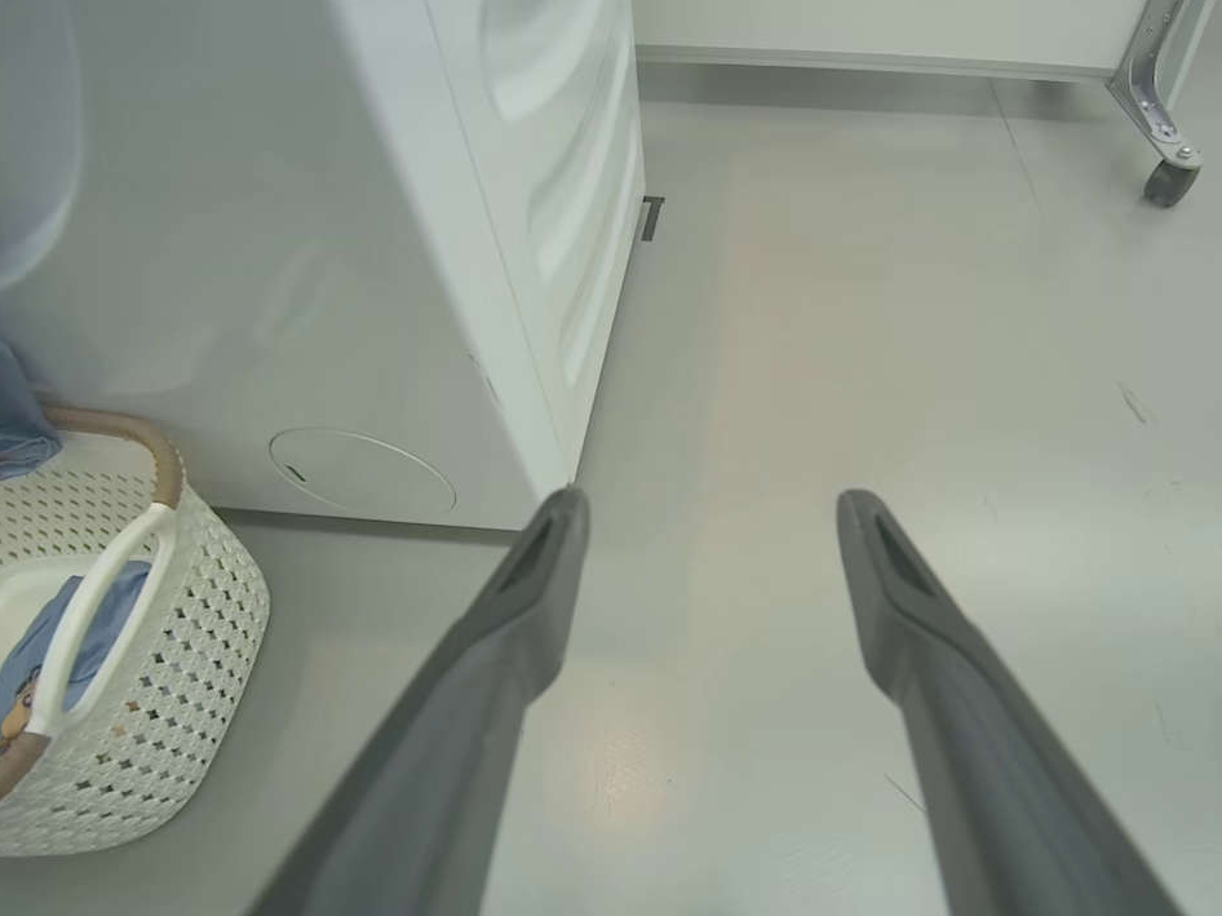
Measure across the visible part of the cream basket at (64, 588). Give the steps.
True span ≈ 24.7 cm
Endpoints: (64, 410), (64, 853)
Span in pixels = 853 - 410 = 443 px
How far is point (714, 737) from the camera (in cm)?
40.4
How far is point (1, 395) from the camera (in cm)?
33.2
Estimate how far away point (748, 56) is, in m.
0.813
